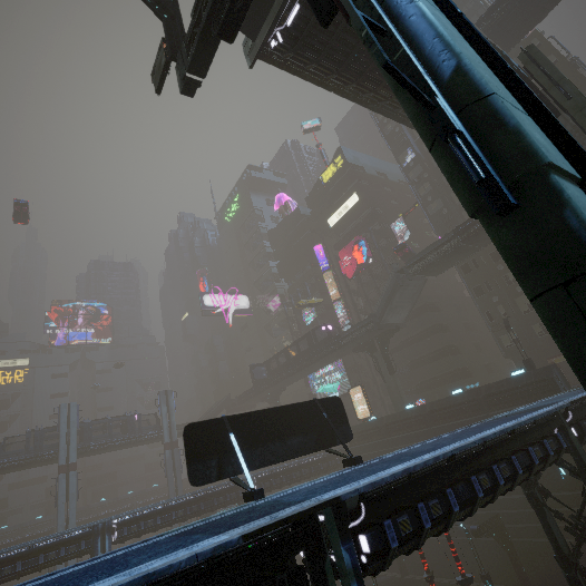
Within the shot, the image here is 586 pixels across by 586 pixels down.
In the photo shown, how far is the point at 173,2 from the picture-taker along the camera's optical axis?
13378 mm

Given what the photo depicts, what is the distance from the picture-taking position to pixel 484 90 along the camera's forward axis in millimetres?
3360

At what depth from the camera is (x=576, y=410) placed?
56.3 ft

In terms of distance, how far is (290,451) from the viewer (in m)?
14.8

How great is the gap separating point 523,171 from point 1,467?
205 feet

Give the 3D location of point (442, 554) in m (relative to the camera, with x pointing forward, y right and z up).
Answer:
(34.88, 13.55, -23.70)

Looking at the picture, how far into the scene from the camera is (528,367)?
3141 centimetres

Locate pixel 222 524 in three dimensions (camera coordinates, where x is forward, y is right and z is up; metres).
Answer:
(8.70, -1.70, -5.42)

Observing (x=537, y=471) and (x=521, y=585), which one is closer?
(x=537, y=471)

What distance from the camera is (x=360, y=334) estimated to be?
145 ft

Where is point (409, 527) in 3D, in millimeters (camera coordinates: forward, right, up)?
(9540, 2899, -5869)

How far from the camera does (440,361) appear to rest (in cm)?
4639

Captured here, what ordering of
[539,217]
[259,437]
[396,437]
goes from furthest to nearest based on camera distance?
[396,437], [259,437], [539,217]

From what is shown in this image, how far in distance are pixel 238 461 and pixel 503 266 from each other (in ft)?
127

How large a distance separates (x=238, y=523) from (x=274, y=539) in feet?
3.85

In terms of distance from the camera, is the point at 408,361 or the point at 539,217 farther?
the point at 408,361

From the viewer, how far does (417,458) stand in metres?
11.0

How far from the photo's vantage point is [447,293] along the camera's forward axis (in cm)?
5634

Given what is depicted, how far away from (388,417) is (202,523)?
34024 millimetres

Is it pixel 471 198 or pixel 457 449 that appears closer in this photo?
pixel 471 198

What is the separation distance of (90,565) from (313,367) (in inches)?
1831

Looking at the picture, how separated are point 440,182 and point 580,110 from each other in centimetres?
3300

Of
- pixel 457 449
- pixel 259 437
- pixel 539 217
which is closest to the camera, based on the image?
pixel 539 217
